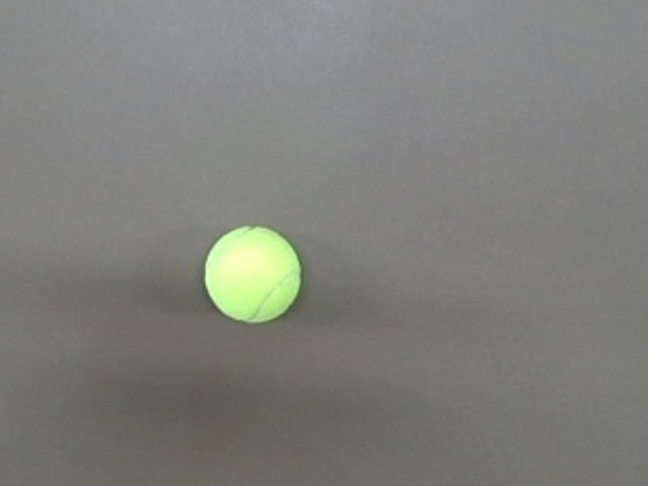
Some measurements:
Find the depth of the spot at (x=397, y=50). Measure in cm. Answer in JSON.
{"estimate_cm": 56.2}
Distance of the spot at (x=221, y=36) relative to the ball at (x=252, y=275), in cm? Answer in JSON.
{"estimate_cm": 16.8}
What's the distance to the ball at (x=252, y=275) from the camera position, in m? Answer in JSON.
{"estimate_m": 0.535}
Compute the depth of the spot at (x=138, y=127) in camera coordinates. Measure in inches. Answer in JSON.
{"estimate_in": 22.0}
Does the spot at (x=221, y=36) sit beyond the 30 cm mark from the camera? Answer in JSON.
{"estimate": true}
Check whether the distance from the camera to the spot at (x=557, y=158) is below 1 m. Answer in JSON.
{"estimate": true}
